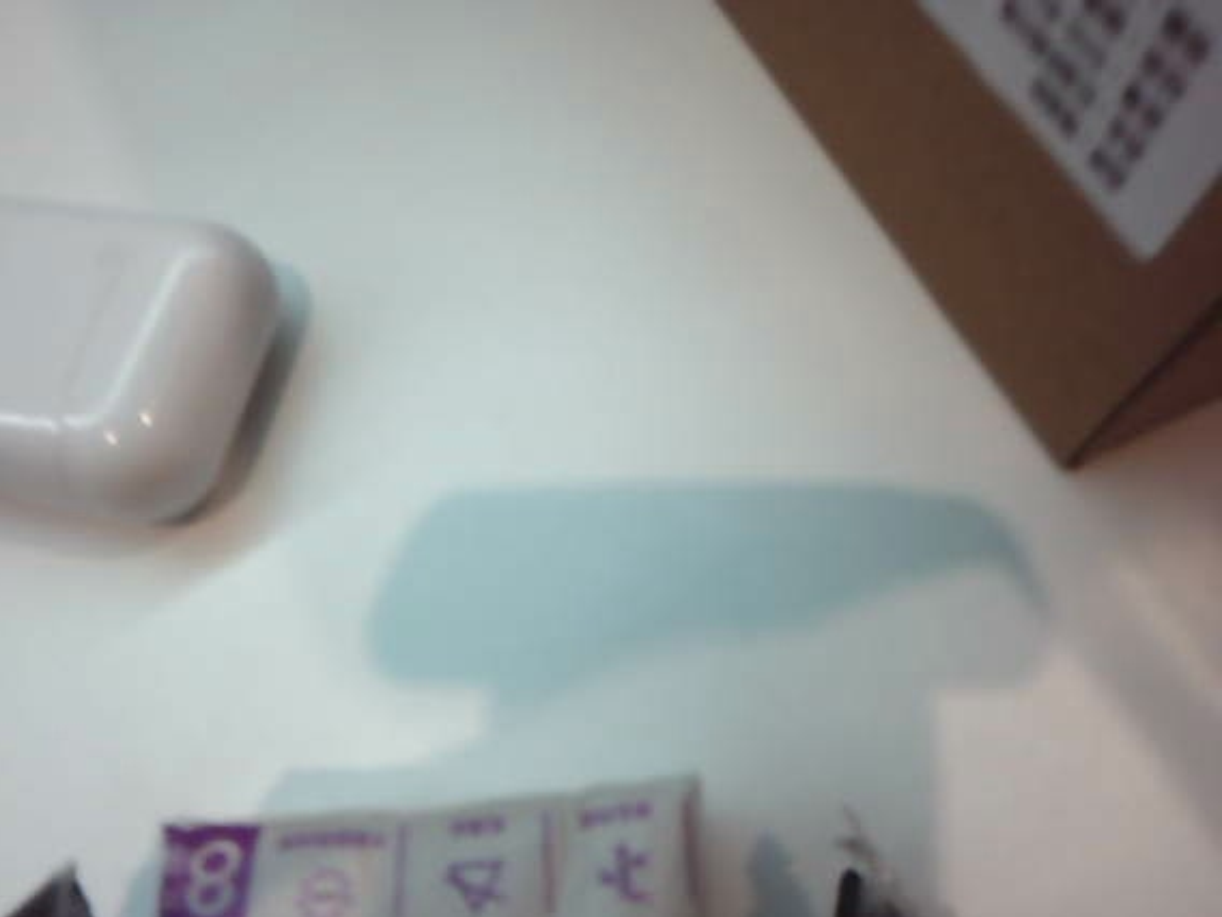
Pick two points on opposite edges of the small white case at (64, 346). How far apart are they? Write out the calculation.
Actual size ≈ 4.0 cm
Edge pixels: (41, 510), (85, 208)
Apparent size = sqrt((85 - 41)^2 + (510 - 208)^2) = 305 px
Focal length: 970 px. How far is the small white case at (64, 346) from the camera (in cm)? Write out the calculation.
Depth = focal length * actual size / apparent size = 970 * 4.0 / 305 = 12.7 cm
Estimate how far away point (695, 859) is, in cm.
8.7
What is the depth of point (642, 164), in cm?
15.0
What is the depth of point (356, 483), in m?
0.134
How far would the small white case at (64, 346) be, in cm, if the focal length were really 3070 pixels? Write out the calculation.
Depth = focal length * actual size / apparent size = 3070 * 4.0 / 305 = 40.3 cm
